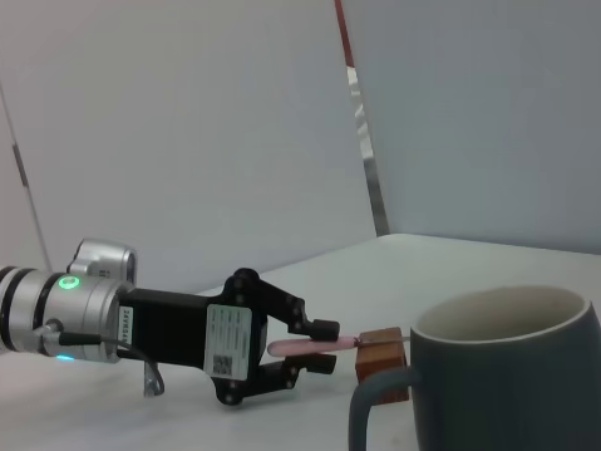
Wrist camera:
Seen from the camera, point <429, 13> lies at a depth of 32.8 inches.
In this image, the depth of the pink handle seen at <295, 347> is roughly 20.1 inches.
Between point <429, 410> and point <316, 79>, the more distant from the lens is point <316, 79>.
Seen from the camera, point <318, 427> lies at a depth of 18.5 inches.
